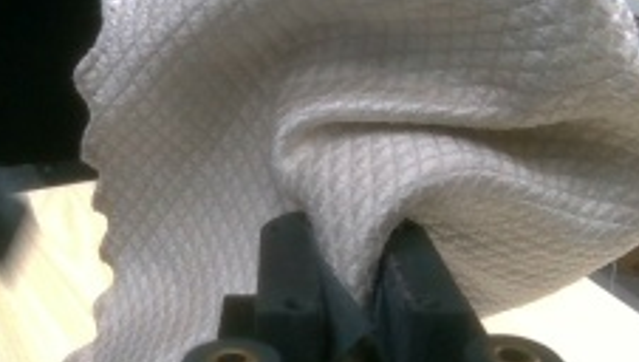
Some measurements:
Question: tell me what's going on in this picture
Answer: a dark two-fingered gripper is pinching a pale, textured cloth above a light surface.

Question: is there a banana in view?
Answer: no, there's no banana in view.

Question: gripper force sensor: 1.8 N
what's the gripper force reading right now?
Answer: the gripper force sensor reads 1.8 N.

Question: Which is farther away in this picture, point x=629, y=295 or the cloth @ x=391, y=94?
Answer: point x=629, y=295

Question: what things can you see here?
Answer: a pale textured cloth, dark gripper fingers, a light surface

